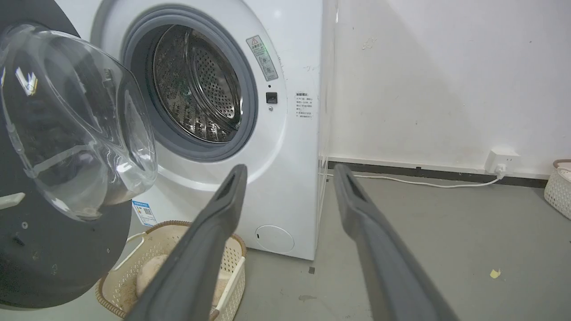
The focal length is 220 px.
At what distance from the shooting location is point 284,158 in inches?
18.43

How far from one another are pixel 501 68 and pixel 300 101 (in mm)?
806

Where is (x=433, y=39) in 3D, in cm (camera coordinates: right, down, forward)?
(50.6, -40.3, 72.6)

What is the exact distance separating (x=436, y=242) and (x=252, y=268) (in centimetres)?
57.4

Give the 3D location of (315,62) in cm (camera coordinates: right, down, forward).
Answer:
(5.1, -15.9, 36.2)

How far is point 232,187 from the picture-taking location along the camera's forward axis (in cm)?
9.4

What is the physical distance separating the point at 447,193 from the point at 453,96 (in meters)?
0.378

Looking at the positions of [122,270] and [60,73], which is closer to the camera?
[60,73]

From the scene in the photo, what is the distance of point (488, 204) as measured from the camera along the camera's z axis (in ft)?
2.619

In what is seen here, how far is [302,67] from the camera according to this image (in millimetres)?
371

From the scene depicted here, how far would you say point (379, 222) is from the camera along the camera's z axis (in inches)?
2.94

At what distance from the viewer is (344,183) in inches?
3.68

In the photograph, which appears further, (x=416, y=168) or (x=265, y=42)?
(x=416, y=168)

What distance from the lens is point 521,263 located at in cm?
58.6

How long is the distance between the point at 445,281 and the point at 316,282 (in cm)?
34.4

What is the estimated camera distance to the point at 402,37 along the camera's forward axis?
74.3cm

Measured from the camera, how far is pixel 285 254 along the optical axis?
628mm

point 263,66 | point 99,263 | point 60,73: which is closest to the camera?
point 60,73

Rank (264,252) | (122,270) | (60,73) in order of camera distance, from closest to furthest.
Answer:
(60,73), (122,270), (264,252)

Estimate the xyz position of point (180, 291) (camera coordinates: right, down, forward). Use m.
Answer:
(-0.027, 0.034, 0.055)

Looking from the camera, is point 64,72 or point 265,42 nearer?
point 64,72

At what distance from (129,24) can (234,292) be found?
0.606 metres

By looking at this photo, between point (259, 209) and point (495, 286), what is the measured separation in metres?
0.651
